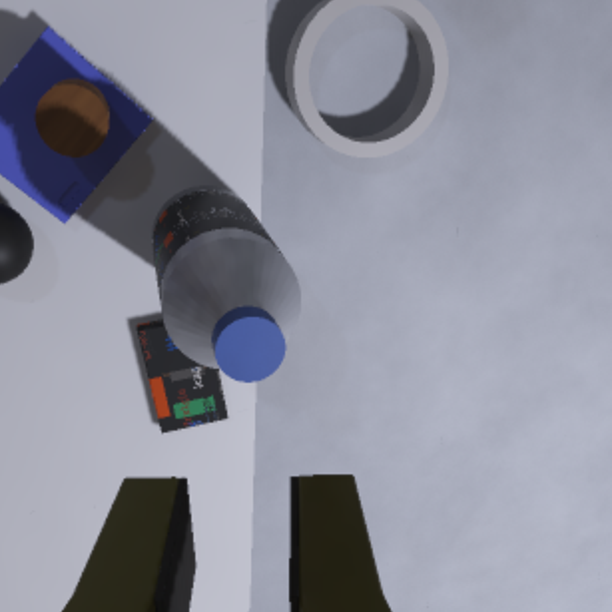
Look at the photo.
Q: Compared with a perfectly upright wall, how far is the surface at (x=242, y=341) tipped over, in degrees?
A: 90°
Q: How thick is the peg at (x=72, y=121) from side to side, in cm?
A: 3.5 cm
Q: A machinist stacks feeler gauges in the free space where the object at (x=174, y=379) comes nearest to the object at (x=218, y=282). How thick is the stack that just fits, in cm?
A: 1.4 cm
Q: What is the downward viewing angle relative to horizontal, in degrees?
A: 66°
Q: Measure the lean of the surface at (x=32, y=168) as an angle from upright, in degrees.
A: 90°
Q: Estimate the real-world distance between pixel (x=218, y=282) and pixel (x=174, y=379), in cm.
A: 17.4 cm
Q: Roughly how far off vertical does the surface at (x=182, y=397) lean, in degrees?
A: 90°
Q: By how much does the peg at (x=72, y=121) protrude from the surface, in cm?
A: 4.2 cm
